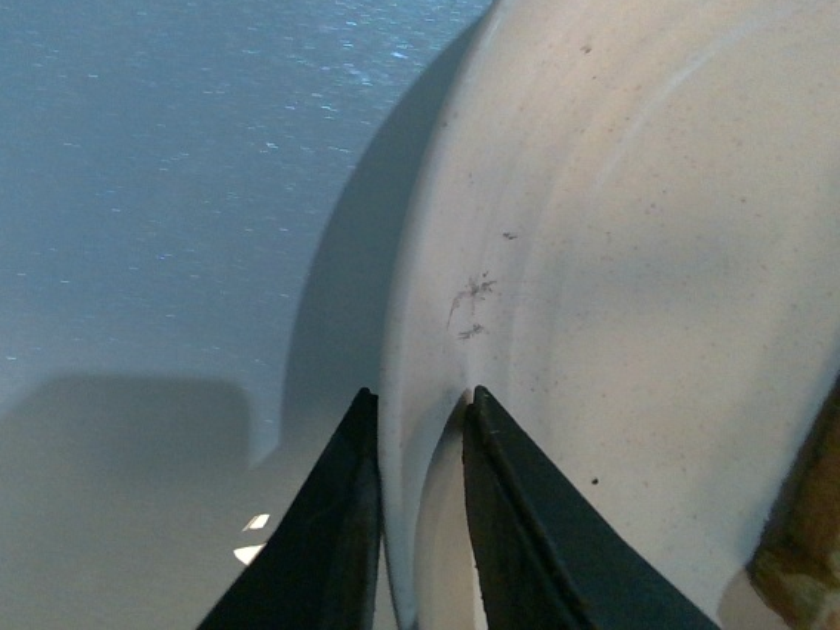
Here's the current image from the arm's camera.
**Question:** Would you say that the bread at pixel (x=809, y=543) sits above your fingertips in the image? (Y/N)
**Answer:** N

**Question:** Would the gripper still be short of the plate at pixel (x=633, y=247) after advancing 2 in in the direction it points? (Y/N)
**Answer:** N

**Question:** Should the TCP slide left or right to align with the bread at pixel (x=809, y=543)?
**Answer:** right

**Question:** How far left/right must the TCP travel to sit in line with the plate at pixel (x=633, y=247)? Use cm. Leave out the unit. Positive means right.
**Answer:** 4.0

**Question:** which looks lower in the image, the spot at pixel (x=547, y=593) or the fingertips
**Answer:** the spot at pixel (x=547, y=593)

